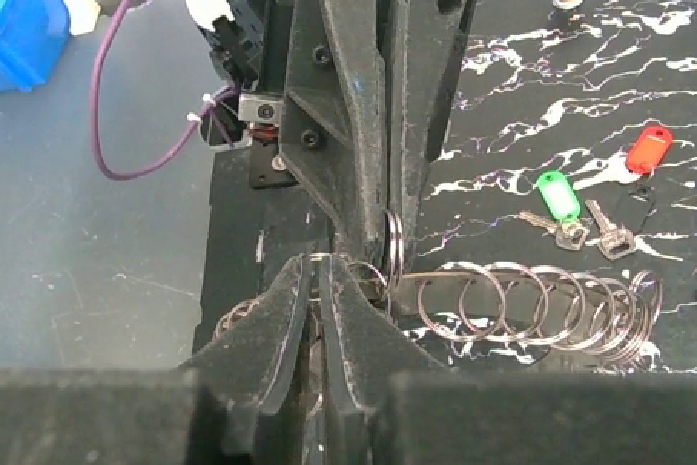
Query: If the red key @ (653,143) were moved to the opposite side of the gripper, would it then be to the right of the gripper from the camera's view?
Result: no
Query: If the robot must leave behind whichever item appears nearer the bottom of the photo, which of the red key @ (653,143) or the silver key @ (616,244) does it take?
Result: the red key
